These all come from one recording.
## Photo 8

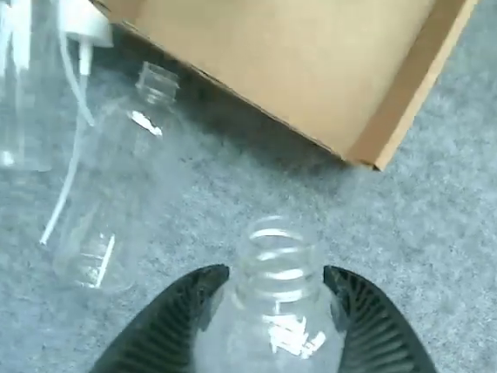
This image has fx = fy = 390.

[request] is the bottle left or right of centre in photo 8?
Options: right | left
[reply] left
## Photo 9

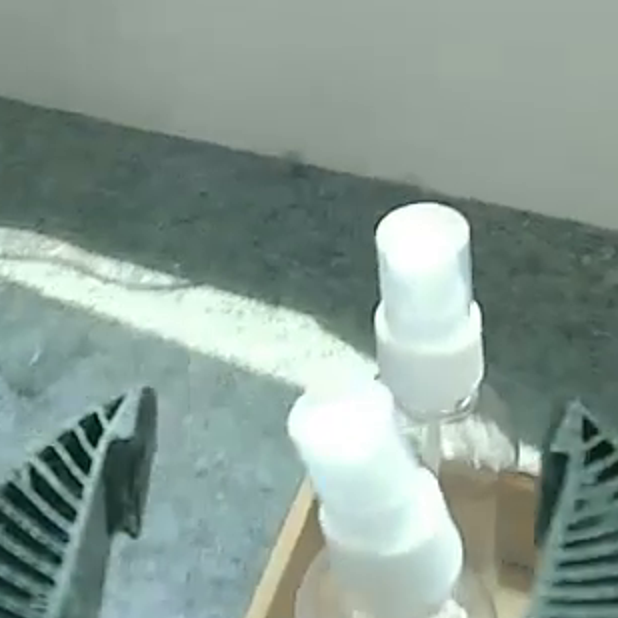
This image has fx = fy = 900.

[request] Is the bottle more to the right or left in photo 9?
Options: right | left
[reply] right
